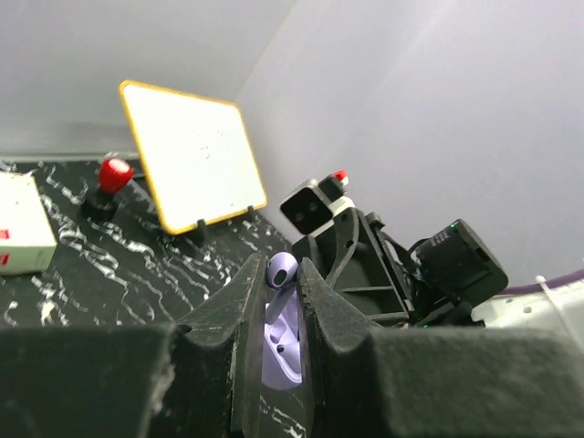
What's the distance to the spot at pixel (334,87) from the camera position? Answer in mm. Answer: roughly 680 mm
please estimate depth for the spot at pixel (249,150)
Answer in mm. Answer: roughly 717 mm
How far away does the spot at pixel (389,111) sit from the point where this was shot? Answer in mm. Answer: roughly 644 mm
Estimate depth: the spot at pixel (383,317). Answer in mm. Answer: roughly 239 mm
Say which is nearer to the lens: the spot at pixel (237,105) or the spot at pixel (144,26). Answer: the spot at pixel (144,26)
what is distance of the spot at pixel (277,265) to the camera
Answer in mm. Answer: roughly 141 mm
